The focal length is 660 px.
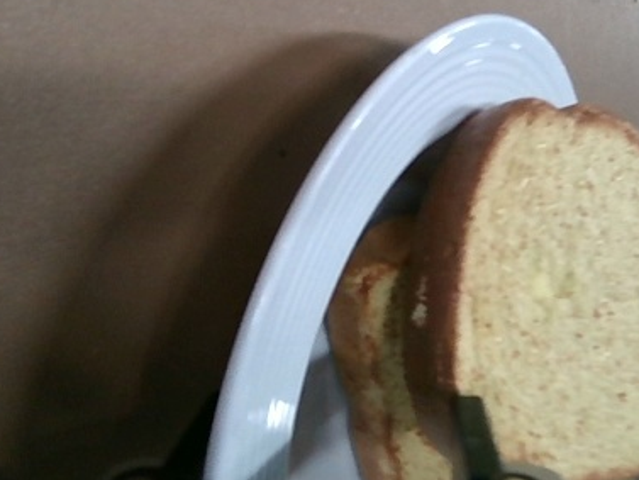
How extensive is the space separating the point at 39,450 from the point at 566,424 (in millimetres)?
130

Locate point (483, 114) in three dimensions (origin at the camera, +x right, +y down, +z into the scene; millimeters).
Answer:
(45, -34, 174)

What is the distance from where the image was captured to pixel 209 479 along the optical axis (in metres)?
0.117

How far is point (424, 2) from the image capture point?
207 mm

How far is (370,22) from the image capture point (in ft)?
0.615

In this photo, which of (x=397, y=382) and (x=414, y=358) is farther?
(x=397, y=382)

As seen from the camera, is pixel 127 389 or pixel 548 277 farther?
pixel 548 277

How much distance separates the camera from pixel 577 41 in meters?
0.315

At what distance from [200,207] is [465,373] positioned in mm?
73

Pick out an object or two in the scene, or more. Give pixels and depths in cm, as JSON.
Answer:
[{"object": "top slice", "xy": [585, 279], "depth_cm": 18.3}, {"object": "plate", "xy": [350, 177], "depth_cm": 13.5}]

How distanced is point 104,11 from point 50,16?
1.1cm

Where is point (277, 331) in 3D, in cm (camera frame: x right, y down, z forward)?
(-0.8, 1.7, 12.7)

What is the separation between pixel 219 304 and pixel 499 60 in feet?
0.336

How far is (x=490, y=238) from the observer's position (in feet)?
0.523

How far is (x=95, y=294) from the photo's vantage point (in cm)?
13.9

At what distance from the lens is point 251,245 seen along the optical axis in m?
0.169

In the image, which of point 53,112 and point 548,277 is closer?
point 53,112

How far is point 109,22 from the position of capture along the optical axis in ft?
0.421
